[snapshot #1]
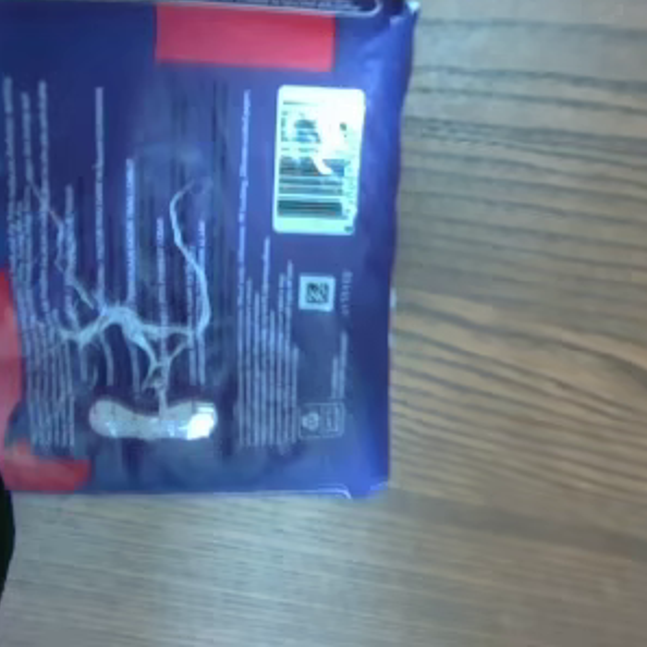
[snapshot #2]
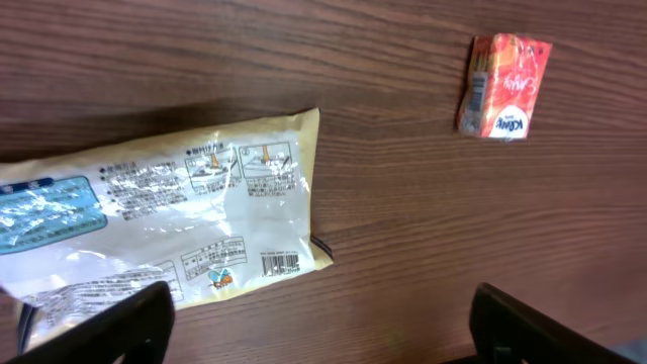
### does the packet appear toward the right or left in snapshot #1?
left

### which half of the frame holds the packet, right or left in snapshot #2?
right

